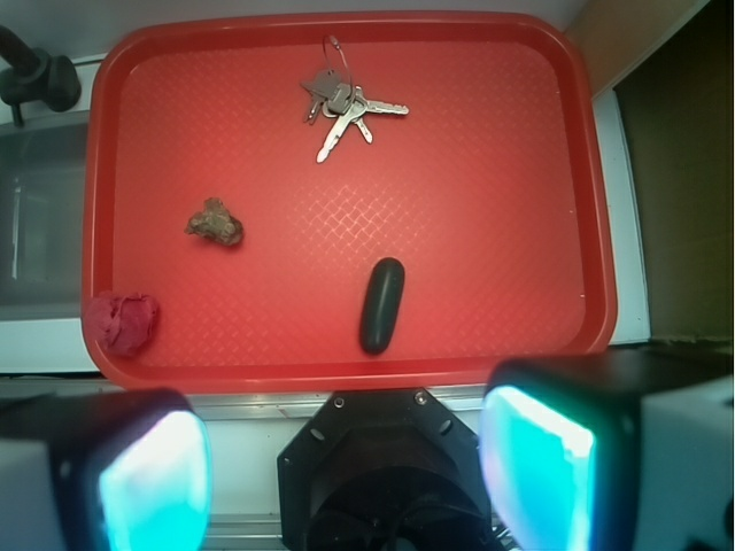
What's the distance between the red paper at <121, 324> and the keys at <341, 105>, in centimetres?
23.1

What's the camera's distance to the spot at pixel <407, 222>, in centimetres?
29.7

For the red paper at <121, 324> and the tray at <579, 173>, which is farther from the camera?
tray

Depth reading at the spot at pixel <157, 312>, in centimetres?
29.1

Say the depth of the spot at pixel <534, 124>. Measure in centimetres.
30.4

